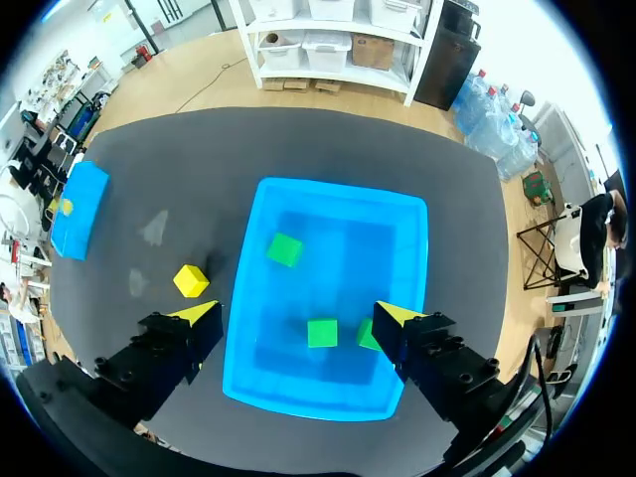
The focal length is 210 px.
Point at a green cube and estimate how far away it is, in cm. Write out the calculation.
Location: (285, 248)
Edges: (271, 244), (300, 256)
Size in pixels = sqrt((300 - 271)^2 + (256 - 244)^2) = 31 px
Actual size: about 3.3 cm
Depth = focal length * actual size / size in pixels = 210 * 3.3 / 31 = 22.4 cm
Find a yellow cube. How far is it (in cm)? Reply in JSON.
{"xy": [191, 282], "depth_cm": 22.4}
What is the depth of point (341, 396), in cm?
18.8
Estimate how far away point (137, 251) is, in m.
0.276
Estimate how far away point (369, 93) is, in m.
1.194
